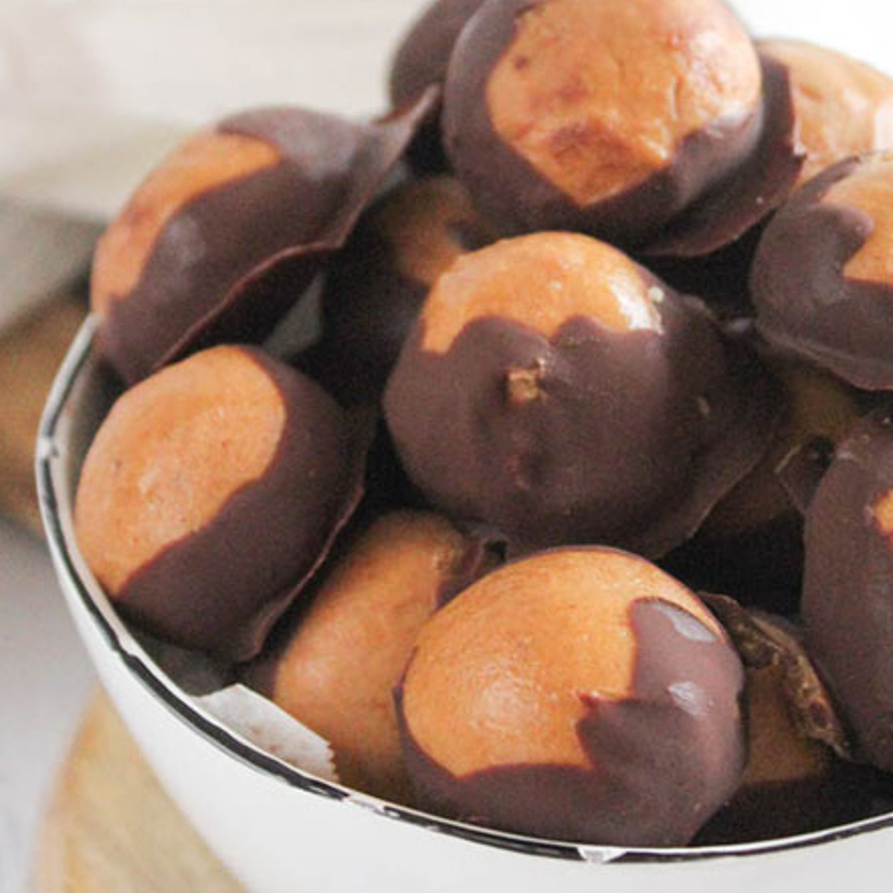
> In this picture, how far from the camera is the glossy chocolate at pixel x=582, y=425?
About 32.4cm from the camera.
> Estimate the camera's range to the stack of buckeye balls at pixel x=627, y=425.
Approximately 32.6cm.
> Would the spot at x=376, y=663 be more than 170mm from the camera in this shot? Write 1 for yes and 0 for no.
1
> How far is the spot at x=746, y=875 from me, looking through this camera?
The camera is 30.5cm from the spot at x=746, y=875.
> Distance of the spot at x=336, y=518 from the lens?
34.0cm.
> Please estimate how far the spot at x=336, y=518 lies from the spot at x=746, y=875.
Estimated: 6.1cm.
